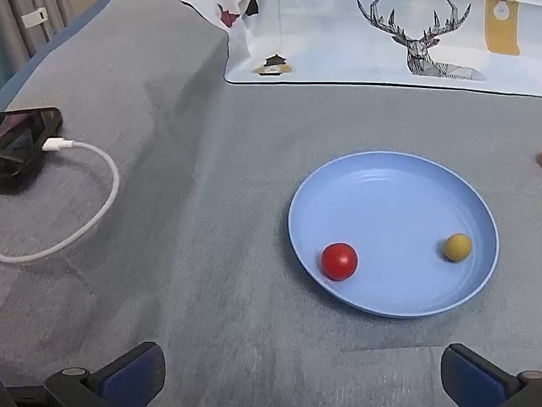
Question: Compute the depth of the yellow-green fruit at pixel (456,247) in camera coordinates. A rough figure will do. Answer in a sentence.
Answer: The depth of the yellow-green fruit at pixel (456,247) is 0.37 meters.

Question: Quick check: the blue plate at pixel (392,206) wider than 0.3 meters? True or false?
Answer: false

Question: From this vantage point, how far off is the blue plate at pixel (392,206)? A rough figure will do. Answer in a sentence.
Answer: The distance between the camera and the blue plate at pixel (392,206) comes out to 0.42 meters.

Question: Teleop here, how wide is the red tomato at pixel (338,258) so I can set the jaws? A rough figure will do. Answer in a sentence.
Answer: To grasp the red tomato at pixel (338,258), the gripper must open about 0.03 meters.

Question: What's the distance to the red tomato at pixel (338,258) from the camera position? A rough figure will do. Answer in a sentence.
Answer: The distance between the lens and the red tomato at pixel (338,258) is 0.36 meters.

